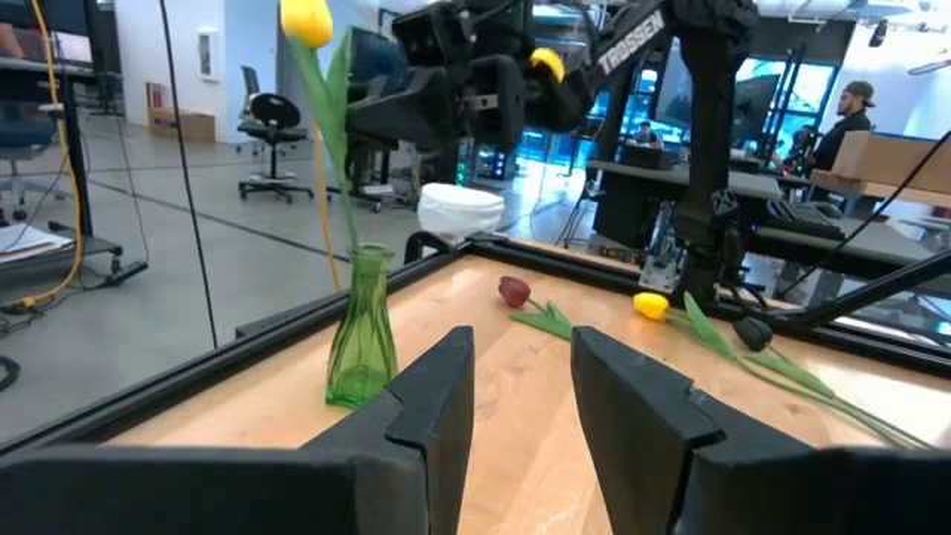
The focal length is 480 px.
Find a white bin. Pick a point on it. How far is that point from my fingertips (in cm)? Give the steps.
Where the fingertips would meet: at (524, 357), depth ≈ 11.0 cm
White bin: at (461, 210), depth ≈ 265.1 cm
Forward = object depth - fingertip depth = 265.1 - 11.0 = 254.1 cm
Right of the fingertips ≈ -11.0 cm
Down from the fingertips ≈ -36.2 cm
Straight-line distance = √(forward² + right² + down²) = √(254.1² + (-11.0)² + (-36.2)²) = 256.9 cm
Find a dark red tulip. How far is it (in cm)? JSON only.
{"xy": [513, 289], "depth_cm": 62.7}
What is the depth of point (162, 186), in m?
4.51
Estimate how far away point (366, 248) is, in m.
0.37
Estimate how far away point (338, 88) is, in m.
0.32
